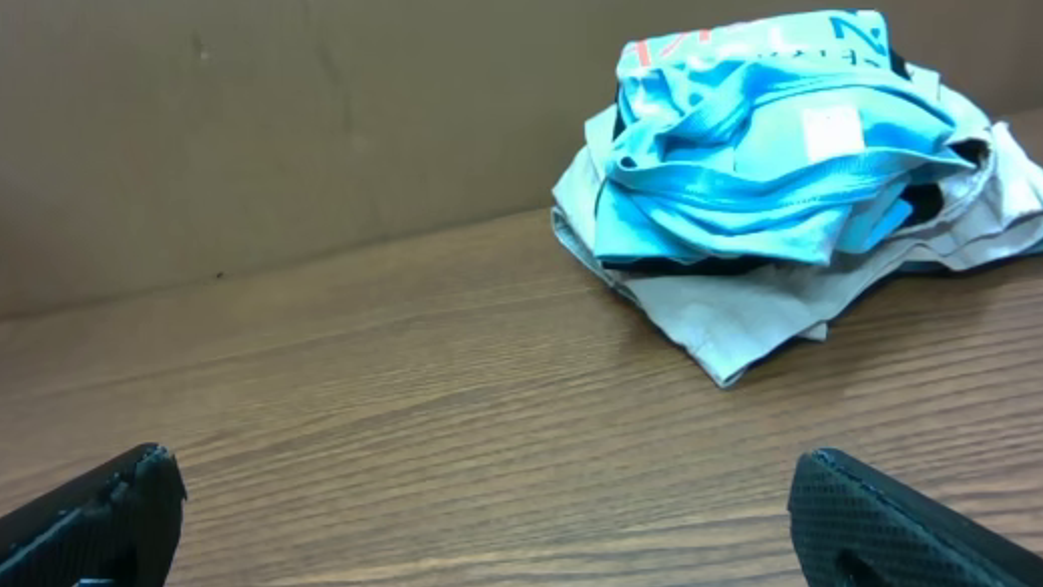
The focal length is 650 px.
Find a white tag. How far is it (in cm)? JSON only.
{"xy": [832, 123], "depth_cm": 32.7}
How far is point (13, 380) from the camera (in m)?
0.567
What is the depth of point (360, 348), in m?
0.486
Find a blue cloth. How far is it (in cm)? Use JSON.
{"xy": [764, 137], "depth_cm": 34.1}
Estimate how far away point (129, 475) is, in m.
0.082
